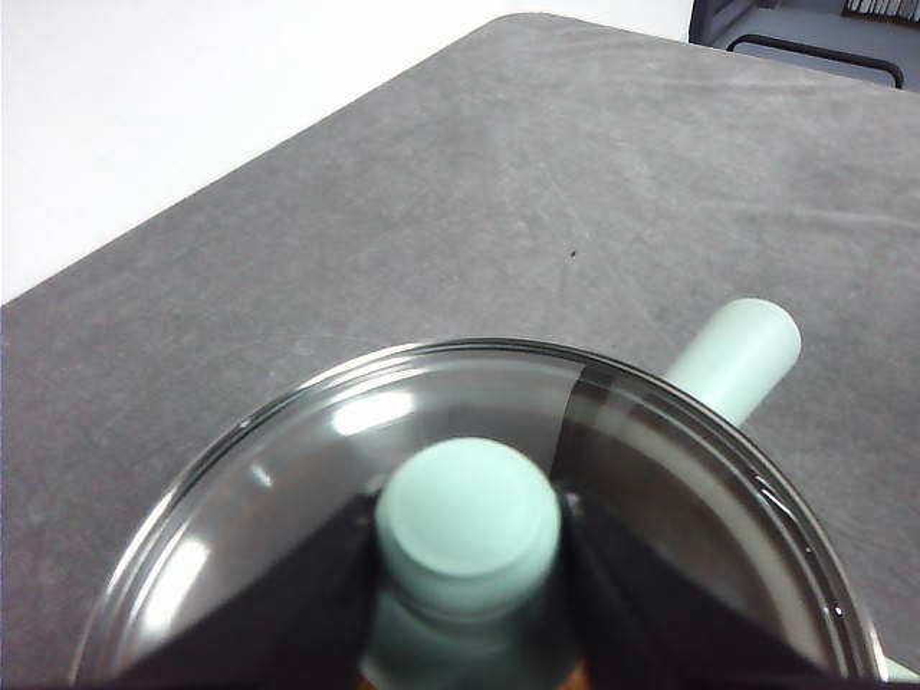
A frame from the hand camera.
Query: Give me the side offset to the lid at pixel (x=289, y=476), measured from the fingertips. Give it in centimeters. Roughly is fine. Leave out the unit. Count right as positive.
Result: -5
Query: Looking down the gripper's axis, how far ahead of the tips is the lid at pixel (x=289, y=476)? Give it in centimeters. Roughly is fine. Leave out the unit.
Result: 4
